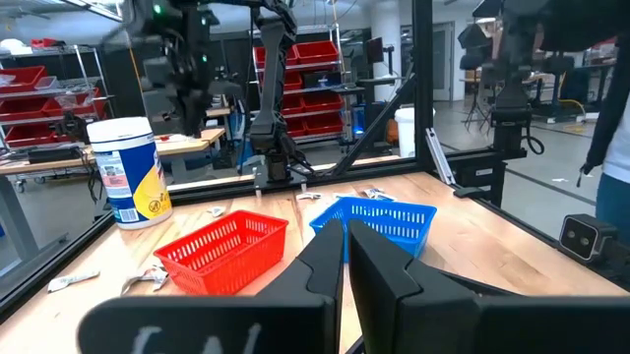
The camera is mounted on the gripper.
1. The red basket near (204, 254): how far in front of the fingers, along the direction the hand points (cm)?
30.2 centimeters along the approach axis.
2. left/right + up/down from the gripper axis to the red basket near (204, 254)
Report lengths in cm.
You'd move 17.7 centimeters left and 20.5 centimeters down.
